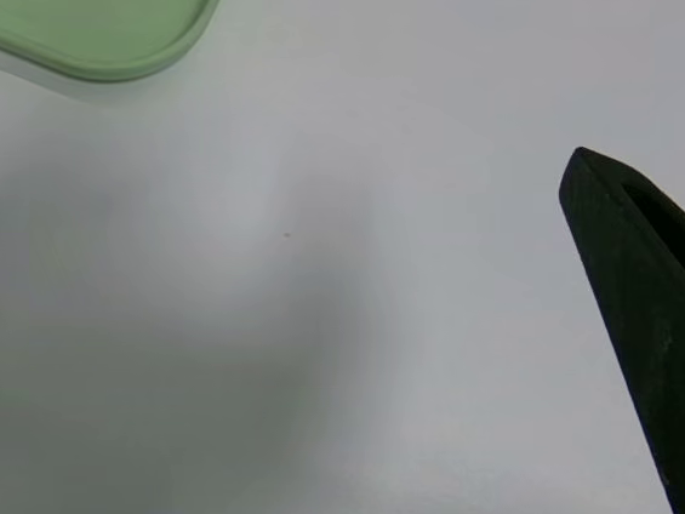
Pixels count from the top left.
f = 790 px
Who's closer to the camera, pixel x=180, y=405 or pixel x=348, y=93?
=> pixel x=180, y=405
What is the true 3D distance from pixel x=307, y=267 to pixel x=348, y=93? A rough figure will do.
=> approx. 60 millimeters
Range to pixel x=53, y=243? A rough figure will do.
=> approx. 217 millimeters
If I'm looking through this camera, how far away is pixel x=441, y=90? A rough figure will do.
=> approx. 261 millimeters
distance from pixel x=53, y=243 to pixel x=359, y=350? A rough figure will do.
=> approx. 93 millimeters
